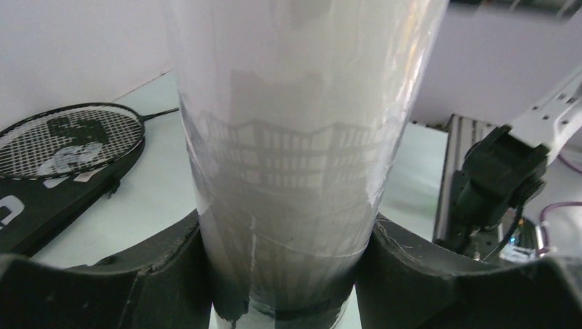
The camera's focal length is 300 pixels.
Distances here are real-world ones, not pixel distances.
What's the length of the vector from the spot at (48, 176) to the spot at (424, 89)? Reply in plain English. -> I'd say 748 millimeters.
How far off is the spot at (227, 166) from whoever took this picture? Reply in plain English. -> Roughly 65 millimeters.
Now determine: the spot at (554, 16) or the spot at (48, 176), which is farther from the camera? Reply in plain English. -> I'd go with the spot at (48, 176).
In this picture, how far from the camera is the spot at (436, 176)? Reply in plain English. -> The camera is 541 millimeters from the spot at (436, 176).
How much distance separates the camera from the spot at (424, 89)? Reply in plain English. -> The depth is 691 millimeters.
The spot at (15, 98) is it farther from camera than the spot at (574, 243)? -> yes
How far do you reckon the spot at (436, 176) is from the spot at (554, 16)? Reply in plain English. -> Close to 430 millimeters.
